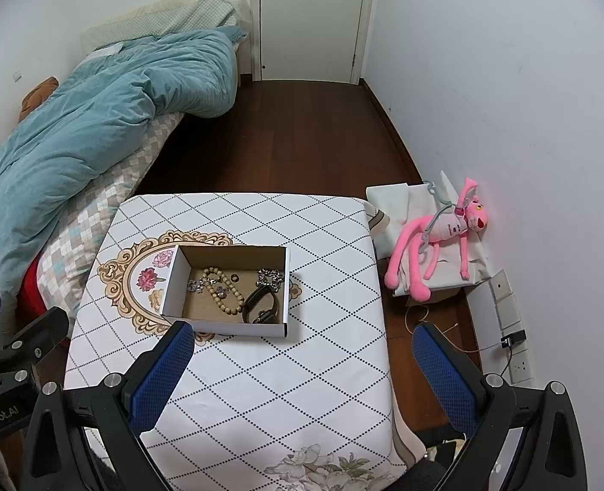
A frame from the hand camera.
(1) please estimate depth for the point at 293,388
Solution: 33.8 centimetres
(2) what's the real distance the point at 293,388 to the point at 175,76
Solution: 95.8 centimetres
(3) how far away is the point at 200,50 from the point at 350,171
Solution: 104.6 centimetres
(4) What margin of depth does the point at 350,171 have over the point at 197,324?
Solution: 96.2 centimetres
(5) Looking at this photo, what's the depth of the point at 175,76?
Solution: 69.0 centimetres
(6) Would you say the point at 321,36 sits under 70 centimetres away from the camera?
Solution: Nope
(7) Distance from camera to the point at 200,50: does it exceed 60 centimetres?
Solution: Yep
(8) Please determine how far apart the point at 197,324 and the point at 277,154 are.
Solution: 117.4 centimetres
